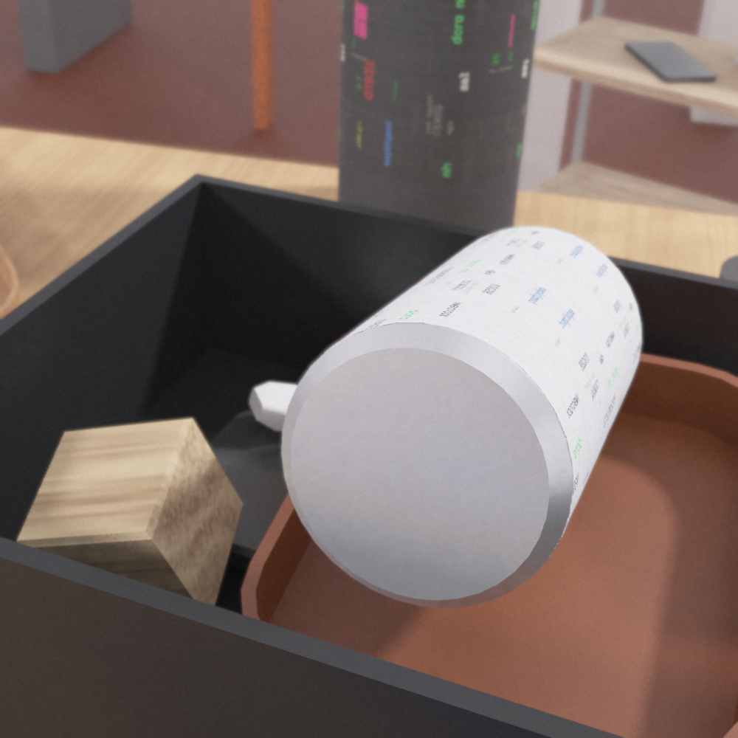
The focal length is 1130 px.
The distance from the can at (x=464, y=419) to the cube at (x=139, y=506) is 0.098 metres.
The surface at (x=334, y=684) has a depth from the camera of 0.225 metres.
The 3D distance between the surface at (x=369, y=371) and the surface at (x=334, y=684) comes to 0.064 metres.
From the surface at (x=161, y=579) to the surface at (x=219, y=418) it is 0.126 metres.
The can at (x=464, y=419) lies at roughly 0.234 metres from the camera.
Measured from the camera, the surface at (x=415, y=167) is 0.503 metres away.
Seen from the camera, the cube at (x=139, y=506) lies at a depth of 0.288 metres.
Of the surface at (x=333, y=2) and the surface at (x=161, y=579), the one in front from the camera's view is the surface at (x=161, y=579).
